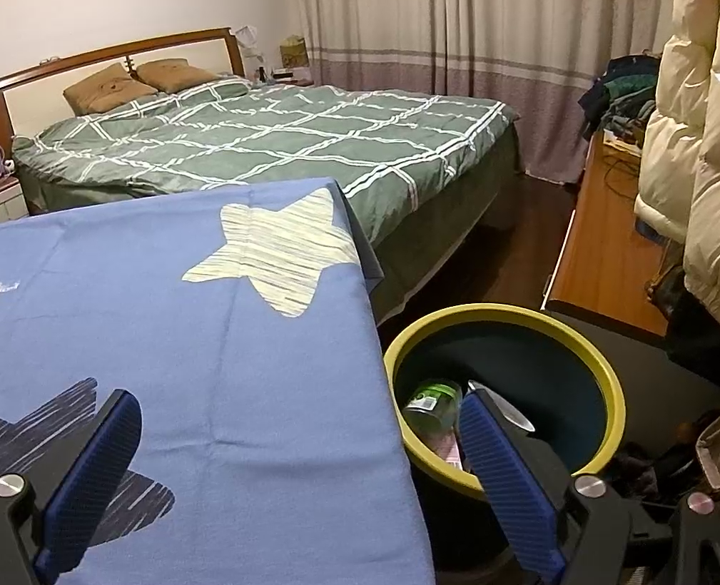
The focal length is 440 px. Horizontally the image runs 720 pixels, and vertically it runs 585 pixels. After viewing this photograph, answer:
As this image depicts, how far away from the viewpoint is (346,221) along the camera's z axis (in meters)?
0.516

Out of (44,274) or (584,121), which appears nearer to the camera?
(44,274)

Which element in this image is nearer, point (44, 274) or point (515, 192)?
point (44, 274)

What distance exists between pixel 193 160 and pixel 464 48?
7.365ft

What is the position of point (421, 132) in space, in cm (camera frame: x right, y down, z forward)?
(23.9, -58.9, 154.7)

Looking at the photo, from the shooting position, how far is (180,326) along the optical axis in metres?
0.360

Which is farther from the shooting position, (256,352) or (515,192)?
(515,192)

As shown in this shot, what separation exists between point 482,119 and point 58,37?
93.92 inches

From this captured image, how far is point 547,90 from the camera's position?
2488mm

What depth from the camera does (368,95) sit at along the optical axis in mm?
2203

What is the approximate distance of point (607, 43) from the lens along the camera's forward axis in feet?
7.055

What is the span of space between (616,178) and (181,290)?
4.449 feet

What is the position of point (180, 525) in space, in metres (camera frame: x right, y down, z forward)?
(-0.097, 0.135, 0.209)

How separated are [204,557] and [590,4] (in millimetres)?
3138

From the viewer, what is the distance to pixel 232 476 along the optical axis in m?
0.242

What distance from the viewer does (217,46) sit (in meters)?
2.742

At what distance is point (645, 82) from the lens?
1623mm

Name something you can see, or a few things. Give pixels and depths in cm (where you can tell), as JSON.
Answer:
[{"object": "blue star-print cloth", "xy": [174, 326], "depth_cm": 36.0}, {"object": "green-labelled clear container", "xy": [427, 400]}, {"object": "wooden desk", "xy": [599, 248], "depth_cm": 84.5}]
